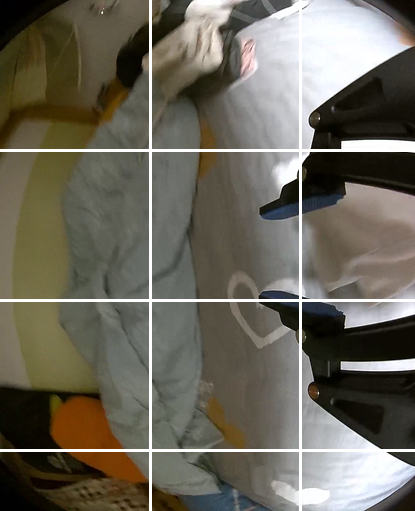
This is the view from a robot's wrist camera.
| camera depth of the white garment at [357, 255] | 6in |
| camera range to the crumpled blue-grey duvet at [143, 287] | 15in |
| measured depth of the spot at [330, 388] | 2in |
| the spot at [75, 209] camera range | 23in |
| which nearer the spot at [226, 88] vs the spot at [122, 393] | the spot at [226, 88] |
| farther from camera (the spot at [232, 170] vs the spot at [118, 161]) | the spot at [118, 161] |
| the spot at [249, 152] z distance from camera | 11in |
